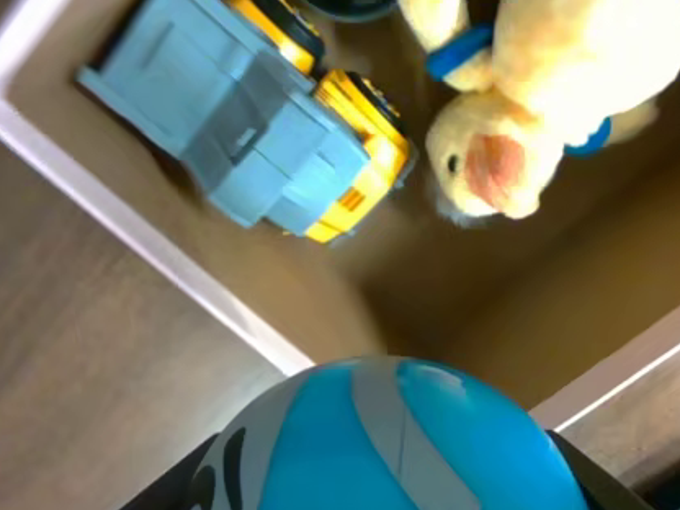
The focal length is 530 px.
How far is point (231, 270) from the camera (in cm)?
16.9
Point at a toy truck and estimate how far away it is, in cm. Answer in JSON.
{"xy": [295, 151], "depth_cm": 15.5}
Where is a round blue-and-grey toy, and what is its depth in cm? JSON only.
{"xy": [381, 465], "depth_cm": 6.5}
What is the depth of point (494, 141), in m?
0.181
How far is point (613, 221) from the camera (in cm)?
23.4
